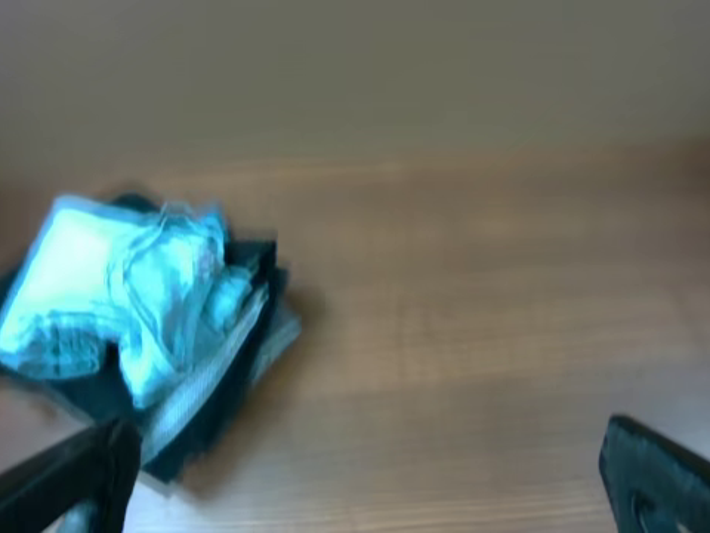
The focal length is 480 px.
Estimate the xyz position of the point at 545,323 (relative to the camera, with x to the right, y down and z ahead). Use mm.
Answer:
(237, 71, 588)

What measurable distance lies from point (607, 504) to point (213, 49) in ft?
2.23

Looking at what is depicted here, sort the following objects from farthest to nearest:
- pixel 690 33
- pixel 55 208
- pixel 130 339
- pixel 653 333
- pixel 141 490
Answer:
pixel 55 208
pixel 690 33
pixel 653 333
pixel 141 490
pixel 130 339

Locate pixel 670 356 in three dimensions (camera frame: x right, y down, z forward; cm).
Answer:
(38.0, 10.8, 55.7)

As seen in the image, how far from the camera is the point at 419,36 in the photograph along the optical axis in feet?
2.00

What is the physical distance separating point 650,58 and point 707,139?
0.23m

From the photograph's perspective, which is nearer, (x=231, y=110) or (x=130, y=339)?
(x=130, y=339)

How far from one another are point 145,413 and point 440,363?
0.32 meters

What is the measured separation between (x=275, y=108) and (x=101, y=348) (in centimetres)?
40.8

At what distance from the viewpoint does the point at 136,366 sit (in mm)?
392

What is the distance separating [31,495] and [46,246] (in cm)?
45.2

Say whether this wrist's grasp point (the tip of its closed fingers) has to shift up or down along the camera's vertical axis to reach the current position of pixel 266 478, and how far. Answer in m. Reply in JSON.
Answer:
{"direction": "down", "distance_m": 0.183}

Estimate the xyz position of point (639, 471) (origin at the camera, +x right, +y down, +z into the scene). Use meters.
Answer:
(0.049, 0.035, 0.080)

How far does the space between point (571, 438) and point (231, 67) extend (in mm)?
604

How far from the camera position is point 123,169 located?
749mm

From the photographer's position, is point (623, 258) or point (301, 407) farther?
point (623, 258)

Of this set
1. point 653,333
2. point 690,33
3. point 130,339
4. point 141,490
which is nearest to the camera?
point 130,339

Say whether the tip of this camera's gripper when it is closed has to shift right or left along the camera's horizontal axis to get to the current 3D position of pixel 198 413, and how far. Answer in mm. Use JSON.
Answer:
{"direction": "left", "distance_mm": 144}

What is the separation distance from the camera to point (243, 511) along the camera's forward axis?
0.47m

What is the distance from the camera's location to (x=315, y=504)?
1.563 ft

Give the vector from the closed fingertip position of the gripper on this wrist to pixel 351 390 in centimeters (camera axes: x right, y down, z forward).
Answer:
(-0.7, 10.6, 45.1)

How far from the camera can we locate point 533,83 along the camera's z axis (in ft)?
2.22

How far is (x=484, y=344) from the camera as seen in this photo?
574 millimetres

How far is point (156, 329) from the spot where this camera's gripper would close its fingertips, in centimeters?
33.8

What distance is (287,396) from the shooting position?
0.54 m

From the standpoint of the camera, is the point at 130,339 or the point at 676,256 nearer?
the point at 130,339

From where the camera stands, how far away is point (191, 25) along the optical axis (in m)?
0.58
